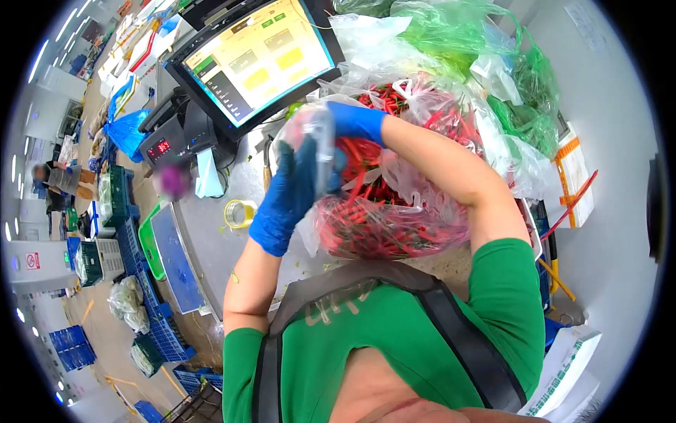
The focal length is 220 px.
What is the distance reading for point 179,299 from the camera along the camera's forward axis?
2.993ft

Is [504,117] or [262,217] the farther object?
[504,117]

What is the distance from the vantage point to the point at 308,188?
0.937 feet

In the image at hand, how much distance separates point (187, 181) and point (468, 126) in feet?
3.076

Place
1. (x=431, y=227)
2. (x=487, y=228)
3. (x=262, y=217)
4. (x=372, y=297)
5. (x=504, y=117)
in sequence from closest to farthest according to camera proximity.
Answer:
(x=487, y=228) → (x=372, y=297) → (x=262, y=217) → (x=431, y=227) → (x=504, y=117)

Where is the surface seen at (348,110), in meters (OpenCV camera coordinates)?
(0.022, -0.140, 0.284)

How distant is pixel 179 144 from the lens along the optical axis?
1.923 ft

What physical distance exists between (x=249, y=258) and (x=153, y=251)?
5.494 ft

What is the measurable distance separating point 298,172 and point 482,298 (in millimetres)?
266

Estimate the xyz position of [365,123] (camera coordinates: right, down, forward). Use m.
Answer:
(0.043, -0.118, 0.278)

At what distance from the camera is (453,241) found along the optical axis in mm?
392

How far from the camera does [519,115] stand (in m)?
0.532

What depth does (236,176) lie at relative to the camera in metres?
0.688

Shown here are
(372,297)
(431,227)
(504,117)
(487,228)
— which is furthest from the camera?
(504,117)

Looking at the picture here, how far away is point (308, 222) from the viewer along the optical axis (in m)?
0.590

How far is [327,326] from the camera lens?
0.772 feet

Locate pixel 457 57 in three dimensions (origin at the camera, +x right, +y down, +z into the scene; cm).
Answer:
(40.6, -49.5, 49.1)

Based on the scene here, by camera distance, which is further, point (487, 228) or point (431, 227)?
point (431, 227)

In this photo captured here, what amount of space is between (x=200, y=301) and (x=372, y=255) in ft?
3.235

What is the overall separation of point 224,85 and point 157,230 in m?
0.982

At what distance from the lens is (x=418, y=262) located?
4.657 ft

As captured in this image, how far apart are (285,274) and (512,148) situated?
881 millimetres
